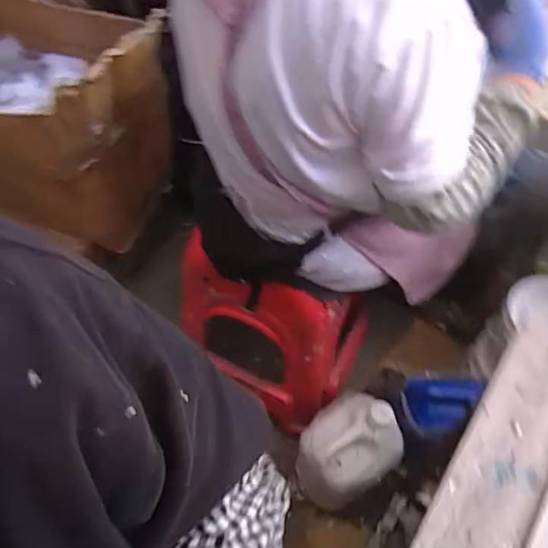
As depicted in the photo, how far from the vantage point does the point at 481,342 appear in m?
1.10

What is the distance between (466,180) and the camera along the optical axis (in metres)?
0.54

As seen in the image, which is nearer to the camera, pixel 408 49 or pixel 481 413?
pixel 408 49

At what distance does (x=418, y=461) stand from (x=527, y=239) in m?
0.57

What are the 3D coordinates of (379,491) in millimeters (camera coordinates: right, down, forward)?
(233, 483, 1103)

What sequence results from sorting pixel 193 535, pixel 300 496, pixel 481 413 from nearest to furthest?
pixel 193 535 < pixel 481 413 < pixel 300 496

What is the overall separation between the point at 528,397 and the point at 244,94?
1.410 feet

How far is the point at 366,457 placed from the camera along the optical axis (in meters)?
0.92

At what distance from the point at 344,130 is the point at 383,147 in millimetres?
43

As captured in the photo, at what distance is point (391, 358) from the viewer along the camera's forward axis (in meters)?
1.28

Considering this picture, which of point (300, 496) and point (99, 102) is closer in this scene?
point (99, 102)

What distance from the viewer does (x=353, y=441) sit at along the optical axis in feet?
3.06

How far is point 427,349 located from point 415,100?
91.5 cm

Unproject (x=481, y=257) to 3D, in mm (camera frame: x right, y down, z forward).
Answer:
(508, -42, 1218)

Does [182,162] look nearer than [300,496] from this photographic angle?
No

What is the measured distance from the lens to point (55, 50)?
3.886ft

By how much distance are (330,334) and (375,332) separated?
41.0cm

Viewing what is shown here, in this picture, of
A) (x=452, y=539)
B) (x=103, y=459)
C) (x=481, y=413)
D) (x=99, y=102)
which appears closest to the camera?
(x=103, y=459)

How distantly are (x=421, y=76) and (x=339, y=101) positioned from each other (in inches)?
2.89

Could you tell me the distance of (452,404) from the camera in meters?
0.97

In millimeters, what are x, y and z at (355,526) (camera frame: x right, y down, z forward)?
(177, 551, 1086)

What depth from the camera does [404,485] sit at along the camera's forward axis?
42.88 inches

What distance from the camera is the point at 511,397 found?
52.9 cm
